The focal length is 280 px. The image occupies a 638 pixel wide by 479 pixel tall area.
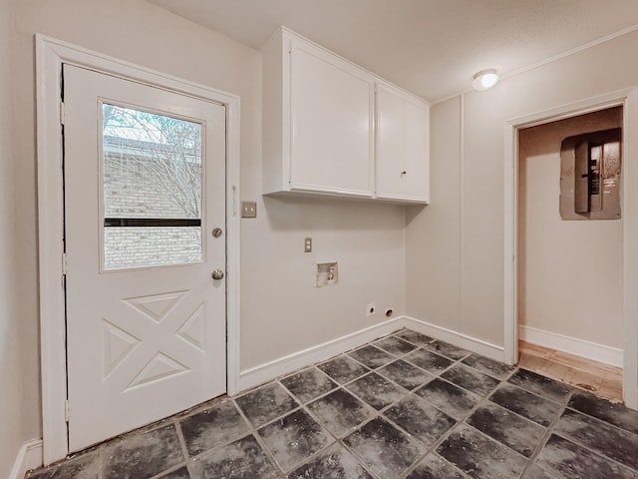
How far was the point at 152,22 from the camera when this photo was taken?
1.62 metres

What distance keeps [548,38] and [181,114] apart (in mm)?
2477

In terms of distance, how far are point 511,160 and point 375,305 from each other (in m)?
1.81

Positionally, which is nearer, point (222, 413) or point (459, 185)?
point (222, 413)

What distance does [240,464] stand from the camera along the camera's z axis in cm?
139

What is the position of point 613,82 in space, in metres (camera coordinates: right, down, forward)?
(1.98, -1.06, 1.87)

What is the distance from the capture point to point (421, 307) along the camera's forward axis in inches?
120

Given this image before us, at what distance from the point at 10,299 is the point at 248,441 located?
133cm

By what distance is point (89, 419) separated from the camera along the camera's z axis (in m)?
1.49

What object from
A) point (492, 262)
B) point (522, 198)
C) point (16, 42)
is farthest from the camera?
point (522, 198)

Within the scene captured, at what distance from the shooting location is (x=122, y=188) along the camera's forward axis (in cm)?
155

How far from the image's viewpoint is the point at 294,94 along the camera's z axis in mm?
1857

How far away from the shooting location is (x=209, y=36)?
5.98 feet

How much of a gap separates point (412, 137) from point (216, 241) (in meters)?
2.06

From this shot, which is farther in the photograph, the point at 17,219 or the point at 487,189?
the point at 487,189

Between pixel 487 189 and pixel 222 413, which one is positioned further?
pixel 487 189

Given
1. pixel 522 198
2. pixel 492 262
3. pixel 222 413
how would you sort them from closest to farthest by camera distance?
pixel 222 413
pixel 492 262
pixel 522 198

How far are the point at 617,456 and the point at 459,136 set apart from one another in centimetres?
245

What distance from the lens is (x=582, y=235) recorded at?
262 cm

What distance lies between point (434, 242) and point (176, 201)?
95.4 inches

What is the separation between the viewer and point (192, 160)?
1777 mm

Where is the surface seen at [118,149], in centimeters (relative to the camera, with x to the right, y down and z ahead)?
(-111, -50, 154)

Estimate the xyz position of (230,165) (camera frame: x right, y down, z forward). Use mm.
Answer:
(-601, -506, 1892)
